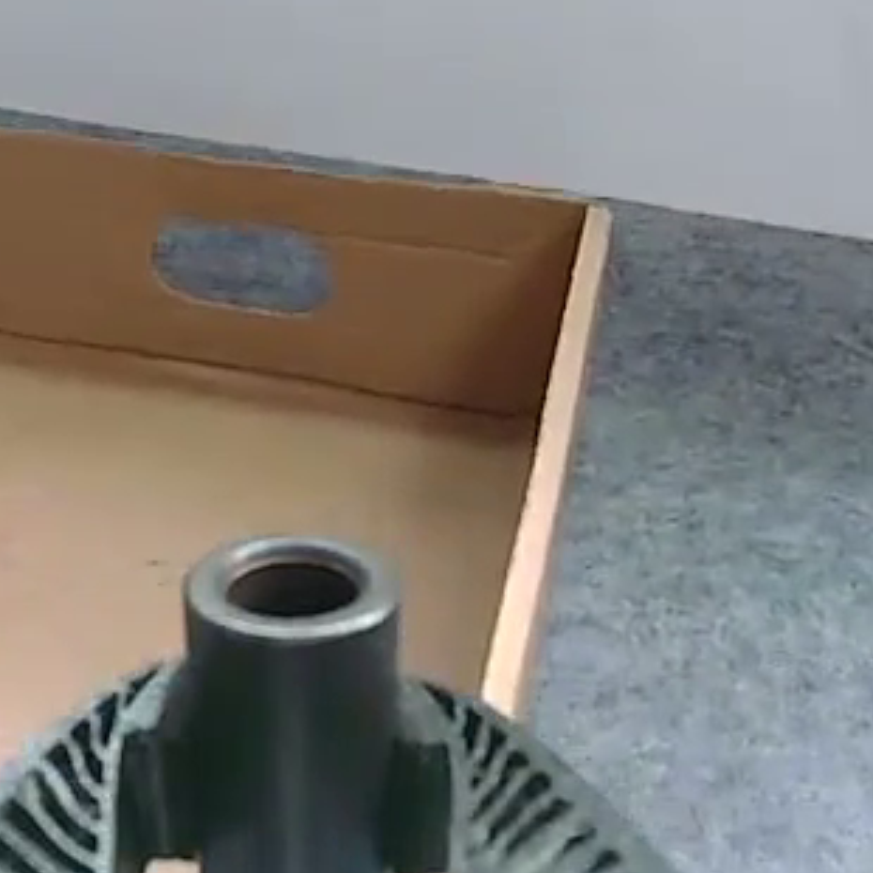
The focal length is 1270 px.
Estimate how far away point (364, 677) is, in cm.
10.8
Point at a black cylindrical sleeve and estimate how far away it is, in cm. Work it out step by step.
Location: (291, 640)
Endpoints: (187, 750), (392, 750)
Span in the image = 392 - 187 = 205 px
Actual span: about 1.8 cm
Depth = focal length * actual span / span in the image = 1270 * 1.8 / 205 = 11.2 cm
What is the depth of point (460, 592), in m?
0.292
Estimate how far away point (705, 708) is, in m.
0.271
